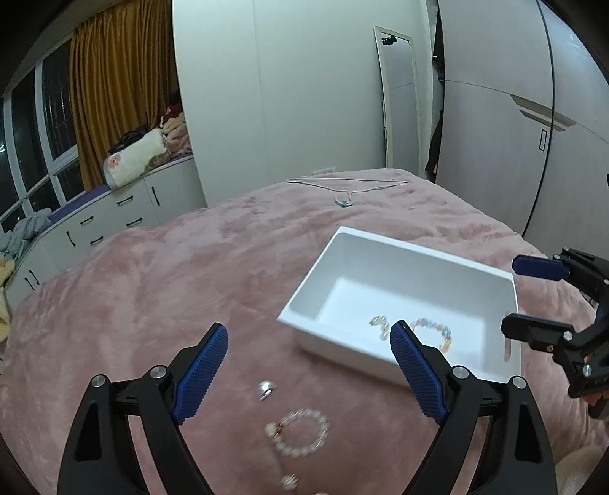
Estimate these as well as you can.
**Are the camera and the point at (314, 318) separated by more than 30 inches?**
No.

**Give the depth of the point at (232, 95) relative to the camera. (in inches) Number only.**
33.6

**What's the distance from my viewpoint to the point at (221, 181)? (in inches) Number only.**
42.9

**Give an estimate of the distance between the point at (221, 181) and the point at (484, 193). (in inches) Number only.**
69.0

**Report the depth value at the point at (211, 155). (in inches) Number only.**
38.9

